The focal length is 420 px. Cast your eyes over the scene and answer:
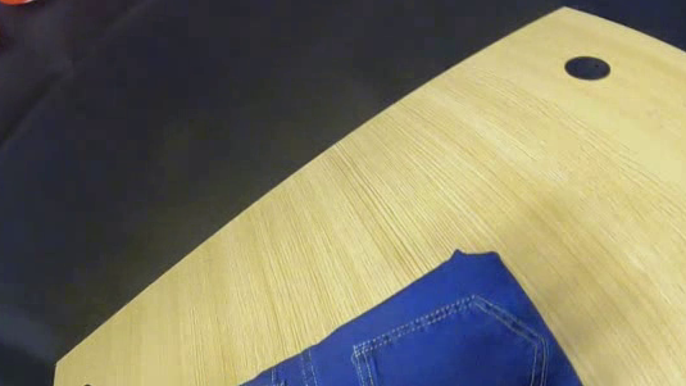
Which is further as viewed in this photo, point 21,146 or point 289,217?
point 289,217

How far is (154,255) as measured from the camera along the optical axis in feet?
1.727

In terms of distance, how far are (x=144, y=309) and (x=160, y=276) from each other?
6.5 cm

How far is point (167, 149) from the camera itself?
1.391ft

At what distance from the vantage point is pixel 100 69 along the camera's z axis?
0.328 meters

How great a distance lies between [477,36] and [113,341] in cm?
75.6

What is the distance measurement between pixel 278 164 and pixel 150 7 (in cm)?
27.2

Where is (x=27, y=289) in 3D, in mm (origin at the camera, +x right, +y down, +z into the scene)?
(-449, 136, 447)

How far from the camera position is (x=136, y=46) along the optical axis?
1.092ft

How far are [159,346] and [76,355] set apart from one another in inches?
10.72

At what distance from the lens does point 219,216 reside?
0.533 meters

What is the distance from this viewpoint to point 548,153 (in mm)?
392

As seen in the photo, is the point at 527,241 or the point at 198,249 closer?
the point at 527,241

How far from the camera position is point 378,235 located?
42.8 centimetres

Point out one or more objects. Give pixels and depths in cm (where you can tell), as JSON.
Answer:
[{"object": "table", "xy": [584, 196], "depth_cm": 33.5}, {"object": "jeans", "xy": [430, 376]}]

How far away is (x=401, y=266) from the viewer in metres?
0.384

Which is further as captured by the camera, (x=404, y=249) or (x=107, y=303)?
(x=107, y=303)

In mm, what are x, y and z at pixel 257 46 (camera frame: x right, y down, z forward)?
(-78, -174, 395)
